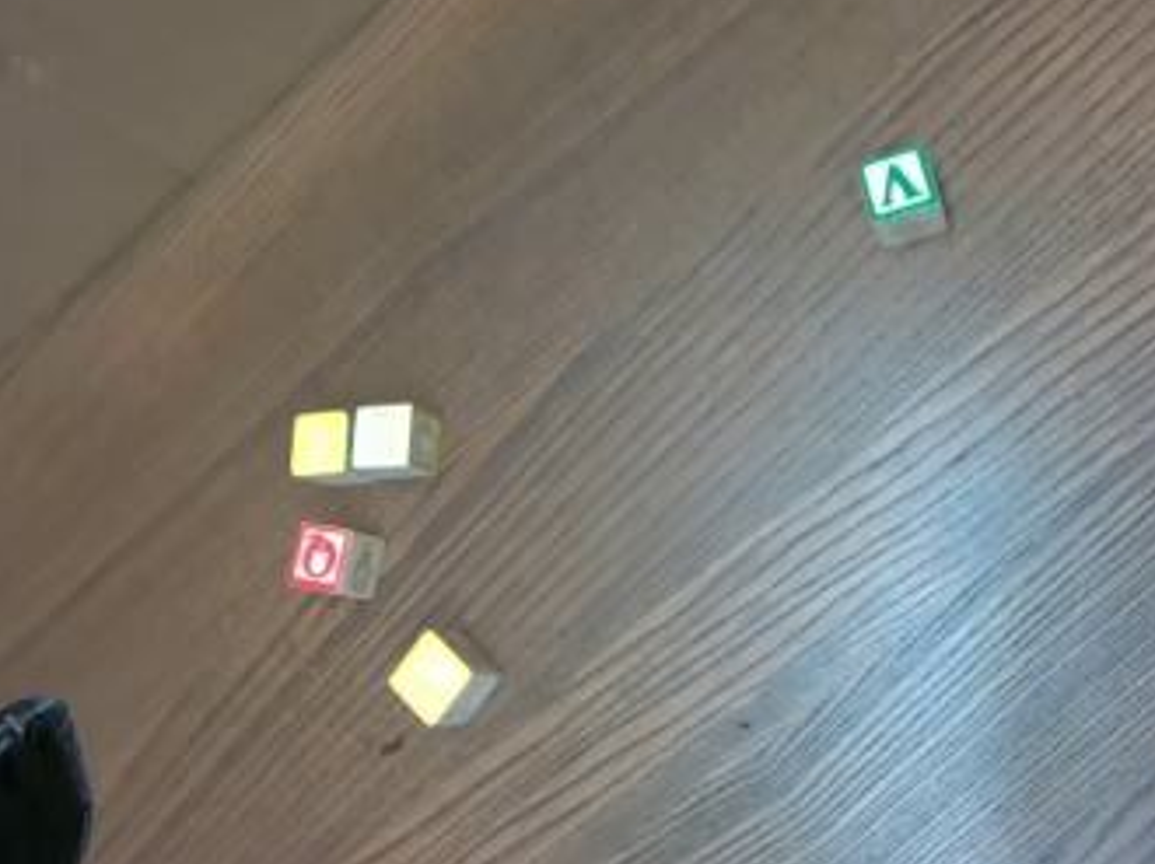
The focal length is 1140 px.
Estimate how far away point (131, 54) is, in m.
0.589
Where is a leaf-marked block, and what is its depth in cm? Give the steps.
Position in the image: (904, 204)
Opposite edges: (890, 152), (915, 239)
Apparent size = √((915 − 890)² + (239 − 152)²) = 91 px
Actual size ≈ 3.8 cm
Depth = focal length × actual size ÷ apparent size = 1140 × 3.8 ÷ 91 = 47.6 cm
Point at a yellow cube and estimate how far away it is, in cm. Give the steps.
Position in the image: (446, 680)
Opposite edges: (412, 648), (474, 710)
Apparent size = √((474 − 412)² + (710 − 648)²) = 88 px
Actual size ≈ 3.8 cm
Depth = focal length × actual size ÷ apparent size = 1140 × 3.8 ÷ 88 = 49.2 cm
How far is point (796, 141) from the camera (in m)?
0.530
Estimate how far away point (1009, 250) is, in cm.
47.8
